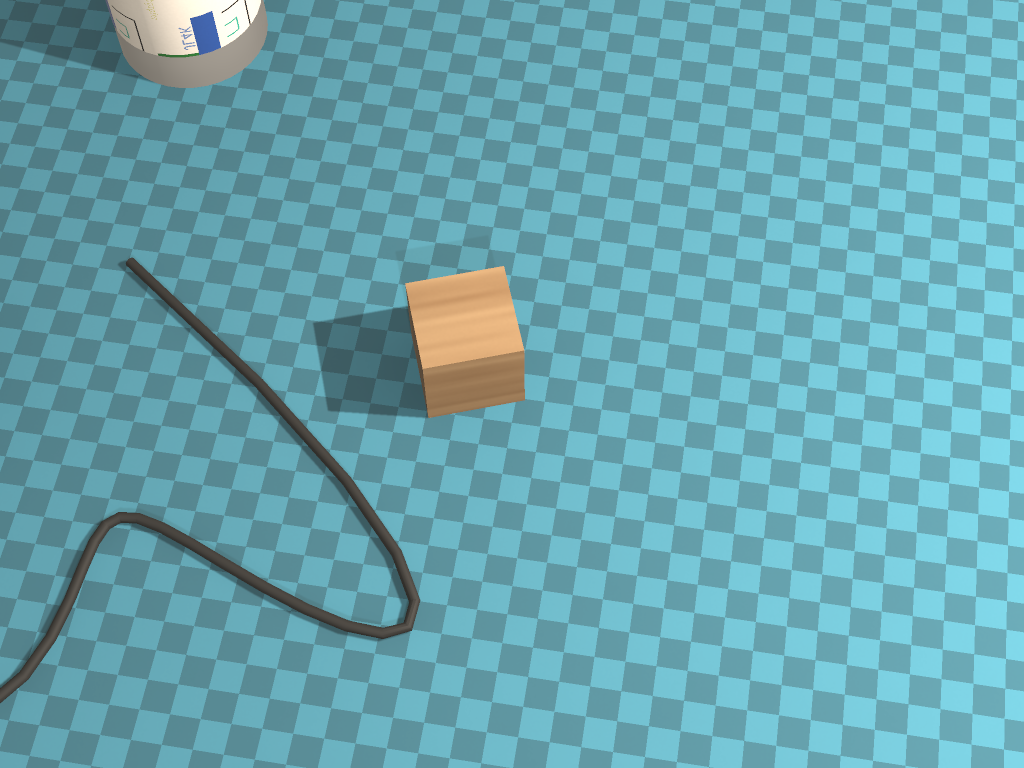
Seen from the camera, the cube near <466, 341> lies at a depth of 457 millimeters.
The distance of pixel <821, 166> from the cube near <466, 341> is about 138 millimeters.
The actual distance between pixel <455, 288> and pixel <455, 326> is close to 12 millimeters.
